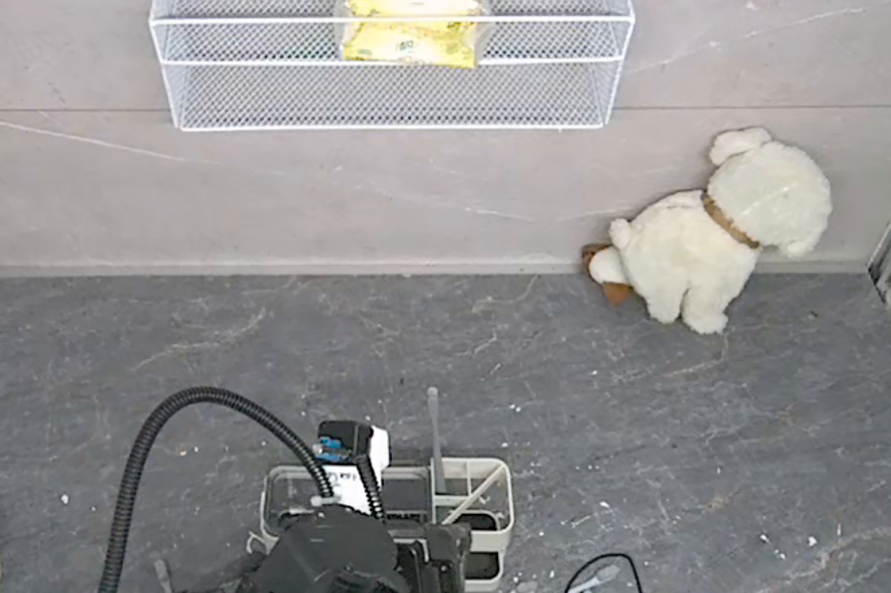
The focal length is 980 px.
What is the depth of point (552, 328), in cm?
117.8
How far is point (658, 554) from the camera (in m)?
0.984
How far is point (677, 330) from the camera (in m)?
1.165
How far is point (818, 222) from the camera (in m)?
1.071
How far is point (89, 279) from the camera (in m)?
1.241
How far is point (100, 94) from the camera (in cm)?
107.0
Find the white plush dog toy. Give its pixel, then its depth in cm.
(691, 254), 111.3 cm
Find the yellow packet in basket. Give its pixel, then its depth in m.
(399, 11), 0.891 m
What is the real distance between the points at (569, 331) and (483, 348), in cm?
10.8
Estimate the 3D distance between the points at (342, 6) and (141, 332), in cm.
47.8
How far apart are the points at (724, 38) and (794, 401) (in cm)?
40.9
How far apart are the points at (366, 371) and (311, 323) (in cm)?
10.4
